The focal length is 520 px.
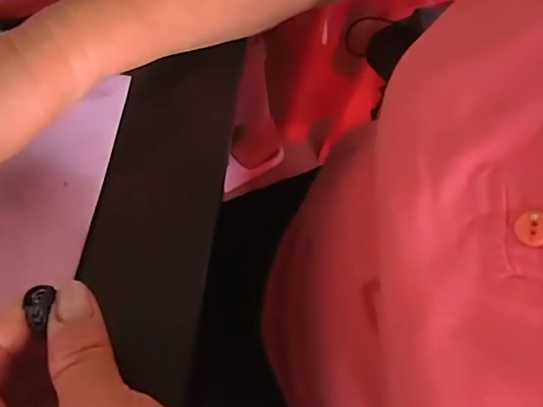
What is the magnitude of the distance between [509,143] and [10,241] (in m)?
0.25

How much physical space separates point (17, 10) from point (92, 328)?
0.26 metres

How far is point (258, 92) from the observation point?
3.539 feet

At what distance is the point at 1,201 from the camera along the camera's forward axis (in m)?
0.28

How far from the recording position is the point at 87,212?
0.929 ft

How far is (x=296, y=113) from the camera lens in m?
1.19

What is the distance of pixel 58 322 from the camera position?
0.672 feet

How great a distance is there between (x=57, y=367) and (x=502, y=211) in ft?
0.57

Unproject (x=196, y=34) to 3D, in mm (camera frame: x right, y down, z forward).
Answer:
(-46, -103, 300)

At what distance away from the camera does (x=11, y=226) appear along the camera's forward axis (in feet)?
0.92

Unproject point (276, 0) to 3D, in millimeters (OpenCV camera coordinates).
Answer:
(3, -128, 311)

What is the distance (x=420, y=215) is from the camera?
0.23 metres

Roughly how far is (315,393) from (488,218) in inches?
7.40

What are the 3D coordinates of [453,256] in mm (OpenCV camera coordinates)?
(68, 18, 213)

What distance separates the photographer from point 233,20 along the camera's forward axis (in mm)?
309

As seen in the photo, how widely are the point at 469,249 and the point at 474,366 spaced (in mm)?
40

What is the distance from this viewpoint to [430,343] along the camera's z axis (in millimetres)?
208

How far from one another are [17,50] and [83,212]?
9.6 cm
